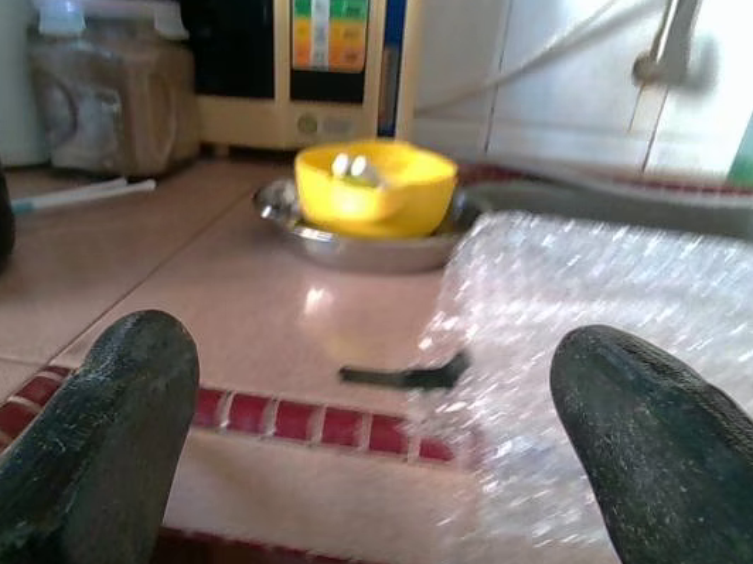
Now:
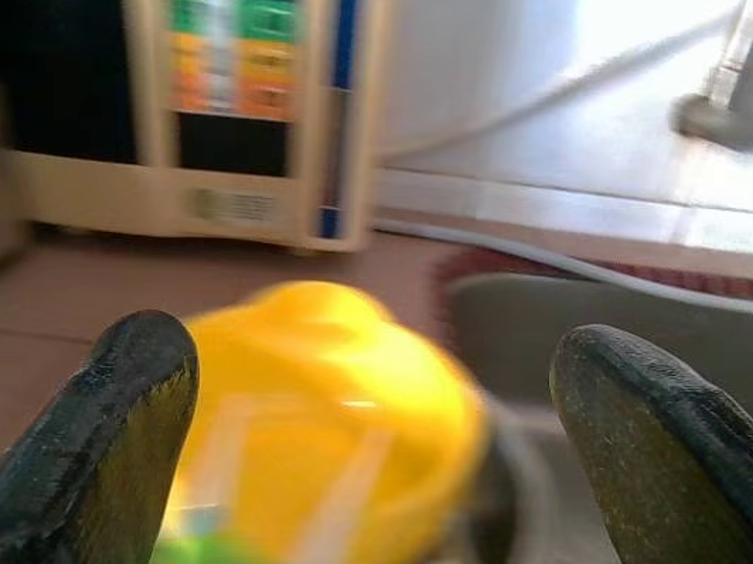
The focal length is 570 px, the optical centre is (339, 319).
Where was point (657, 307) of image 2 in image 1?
[618, 203]
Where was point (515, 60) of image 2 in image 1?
[513, 34]
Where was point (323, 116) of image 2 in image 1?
[381, 66]
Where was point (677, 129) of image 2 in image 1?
[637, 80]
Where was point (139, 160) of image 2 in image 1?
[274, 96]
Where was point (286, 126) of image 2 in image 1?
[359, 76]
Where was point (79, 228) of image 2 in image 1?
[228, 146]
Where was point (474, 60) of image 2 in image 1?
[484, 36]
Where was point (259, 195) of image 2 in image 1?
[342, 119]
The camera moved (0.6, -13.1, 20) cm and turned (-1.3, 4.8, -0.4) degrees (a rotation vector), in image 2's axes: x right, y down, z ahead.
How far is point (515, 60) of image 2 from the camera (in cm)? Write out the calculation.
Same point in image 1: (513, 34)
Lens distortion: small
With the camera's turn undone = (513, 34) rotated by (1.3, -4.8, 0.4) degrees = (466, 25)
Shift in x = 466 - 515 = -49 px
Pixels from centre = 466 - 339 = 127 px
Depth = (focal length * move right - pixels from centre * move ahead) / shift = (570 * 0.6 - 127 * 20) / (-49) = (342 - 2540) / (-49) = -2198 / (-49) = 44.9 cm
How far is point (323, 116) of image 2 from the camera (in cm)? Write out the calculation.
Same point in image 1: (381, 66)
Lens distortion: small
With the camera's turn undone = (381, 66) rotated by (1.3, -4.8, 0.4) degrees = (335, 51)
Shift in y = 51 - 116 = -65 px
Pixels from centre = 51 - 319 = -268 px
Depth = (focal length * move down - pixels from centre * move ahead) / shift = (570 * (-13.1) - (-268) * 20) / (-65) = (-7467 - (-5360)) / (-65) = -2107 / (-65) = 32.4 cm
